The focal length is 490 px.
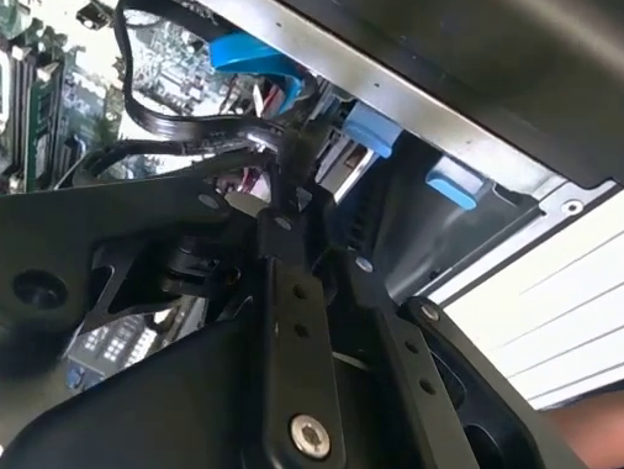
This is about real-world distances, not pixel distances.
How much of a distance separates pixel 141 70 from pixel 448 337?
285mm

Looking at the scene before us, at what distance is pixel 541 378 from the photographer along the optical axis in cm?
46.8

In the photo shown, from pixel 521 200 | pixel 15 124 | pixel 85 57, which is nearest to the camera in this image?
pixel 521 200

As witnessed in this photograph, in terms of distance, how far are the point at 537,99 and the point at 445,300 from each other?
8.1cm

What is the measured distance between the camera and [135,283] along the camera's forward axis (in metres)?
0.10

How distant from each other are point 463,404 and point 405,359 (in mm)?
25

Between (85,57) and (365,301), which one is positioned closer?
(365,301)

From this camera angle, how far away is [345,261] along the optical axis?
122 mm

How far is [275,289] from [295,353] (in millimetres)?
15

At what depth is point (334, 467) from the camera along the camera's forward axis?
6.6 centimetres

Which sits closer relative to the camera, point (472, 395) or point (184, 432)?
point (184, 432)

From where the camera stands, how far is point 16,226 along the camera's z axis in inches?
3.05

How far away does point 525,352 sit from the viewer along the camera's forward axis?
0.45 m

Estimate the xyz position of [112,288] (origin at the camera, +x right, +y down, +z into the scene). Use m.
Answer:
(-0.040, 0.011, 0.096)

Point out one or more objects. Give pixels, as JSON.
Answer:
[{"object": "black disk wire", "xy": [191, 128]}]

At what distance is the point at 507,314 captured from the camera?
0.42 meters

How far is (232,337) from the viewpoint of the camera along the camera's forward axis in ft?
0.28

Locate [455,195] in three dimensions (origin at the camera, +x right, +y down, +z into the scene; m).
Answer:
(0.043, -0.012, 0.151)
